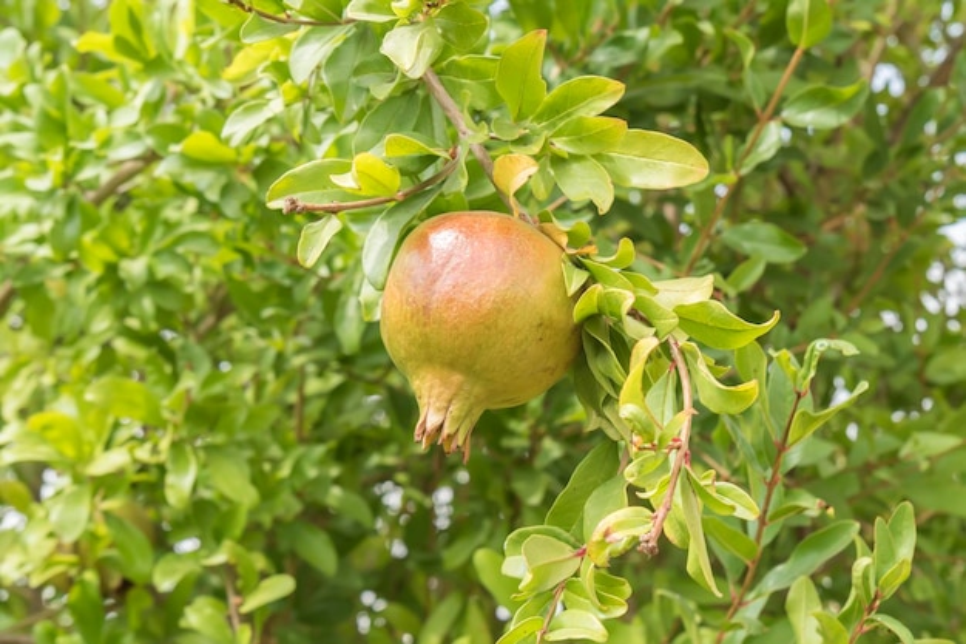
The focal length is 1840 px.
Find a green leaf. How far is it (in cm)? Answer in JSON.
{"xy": [696, 539], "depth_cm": 65.0}
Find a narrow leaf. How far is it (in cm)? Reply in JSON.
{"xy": [653, 161], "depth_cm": 73.0}
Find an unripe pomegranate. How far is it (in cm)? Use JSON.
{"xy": [477, 320], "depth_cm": 67.1}
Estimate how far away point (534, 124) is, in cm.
74.4
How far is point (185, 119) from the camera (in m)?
1.083
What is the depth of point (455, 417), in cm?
69.1
